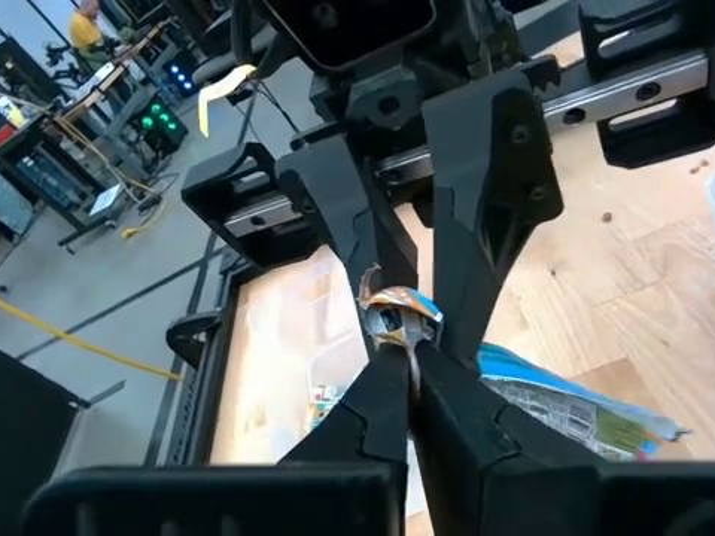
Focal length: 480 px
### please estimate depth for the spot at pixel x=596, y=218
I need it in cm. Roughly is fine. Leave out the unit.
39

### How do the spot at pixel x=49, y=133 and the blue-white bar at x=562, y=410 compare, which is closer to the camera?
blue-white bar at x=562, y=410

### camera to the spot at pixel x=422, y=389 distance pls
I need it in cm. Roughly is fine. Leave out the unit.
9

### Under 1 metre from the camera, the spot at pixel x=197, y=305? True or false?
false

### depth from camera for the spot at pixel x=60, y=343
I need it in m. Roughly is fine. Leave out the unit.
2.94

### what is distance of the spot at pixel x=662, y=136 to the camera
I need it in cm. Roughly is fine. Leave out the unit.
16

